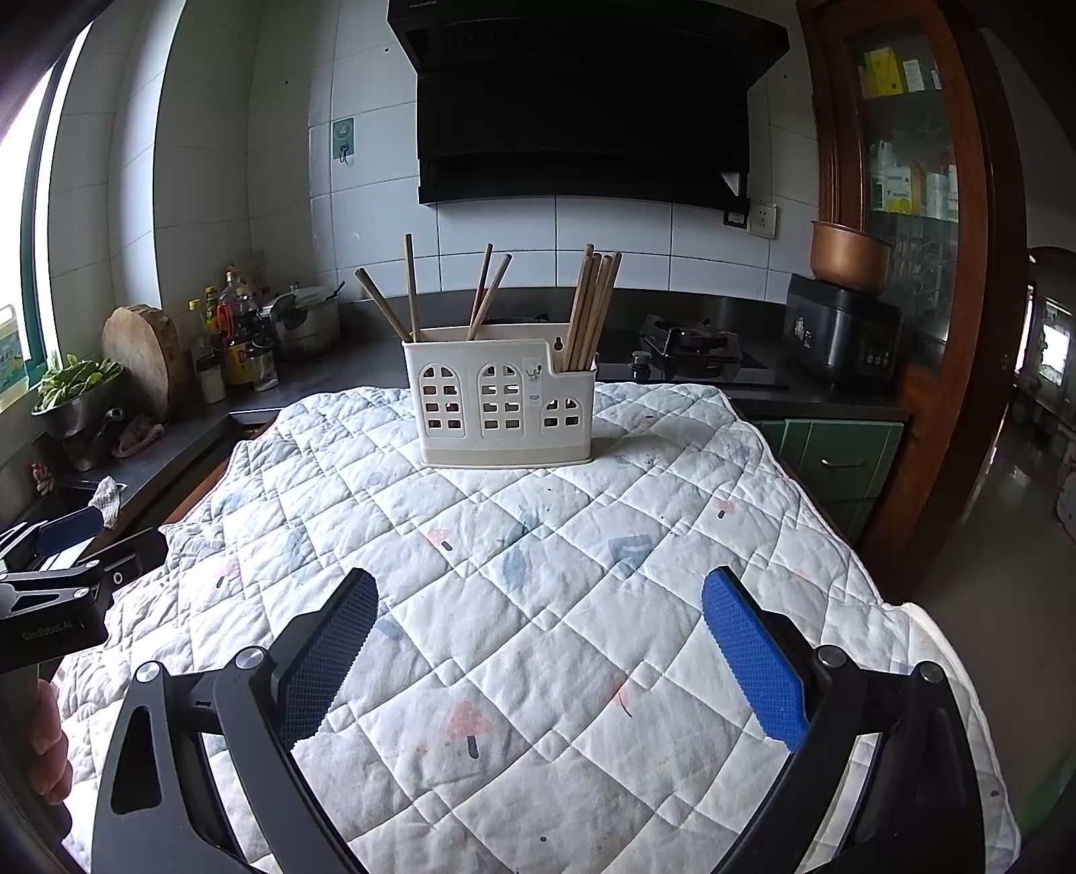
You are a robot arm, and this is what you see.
how far the white utensil holder at (495, 402) from the black range hood at (633, 138) Answer: 35.7 in
Could you tell me whether the white utensil holder would fit into a gap 12 in wide? Answer yes or no. Answer: yes
depth of the black range hood Answer: 31.8 in
Give me the depth of the white quilted cloth. Answer: 10.8 in
